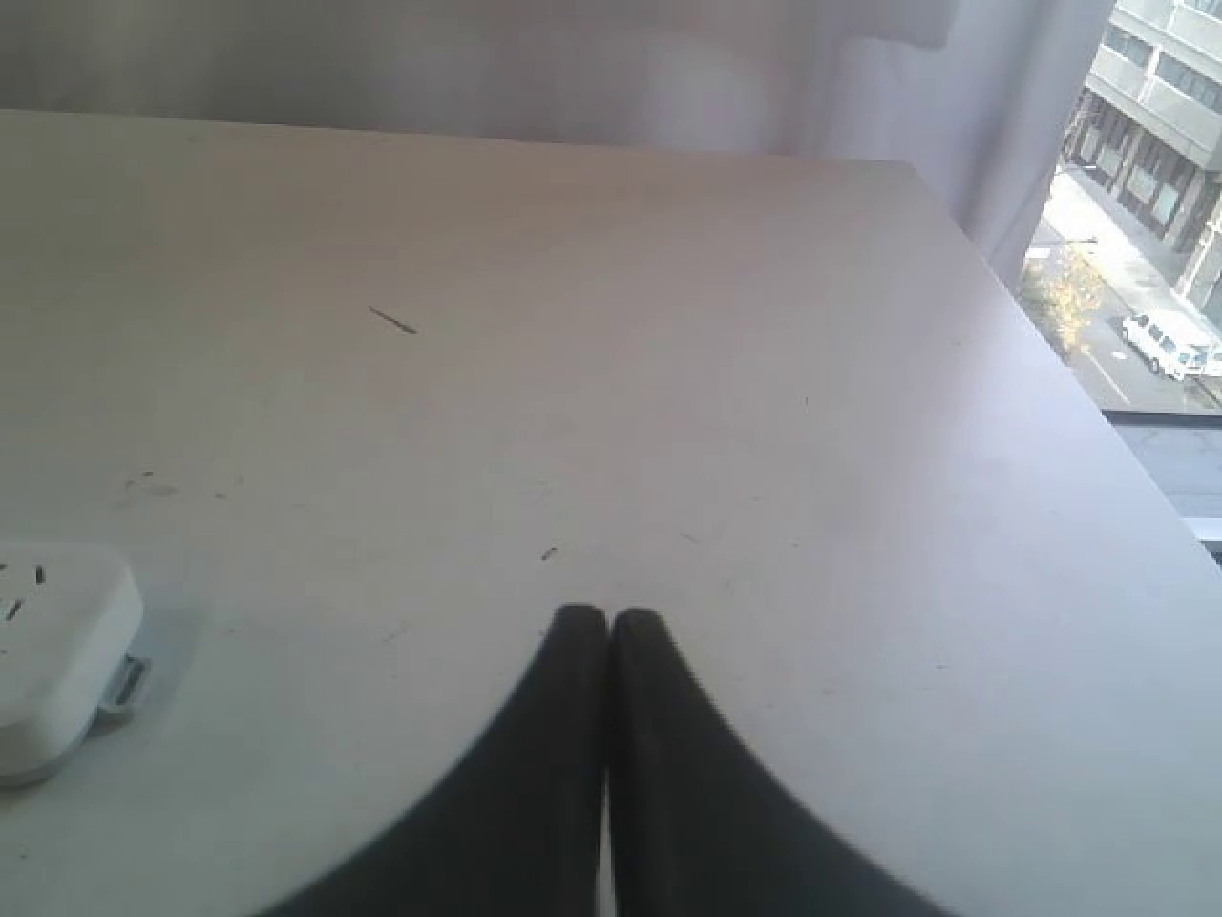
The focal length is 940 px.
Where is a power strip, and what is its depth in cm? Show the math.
Location: (69, 597)
Edge pixels: (74, 545), (74, 749)
Size in pixels = 749 - 545 = 204 px
Real size ≈ 6.1 cm
Distance from the camera = focal length · real size / size in pixels = 940 · 6.1 / 204 = 28.1 cm
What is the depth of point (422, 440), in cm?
39.5
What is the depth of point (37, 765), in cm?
26.6
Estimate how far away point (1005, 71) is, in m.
0.682
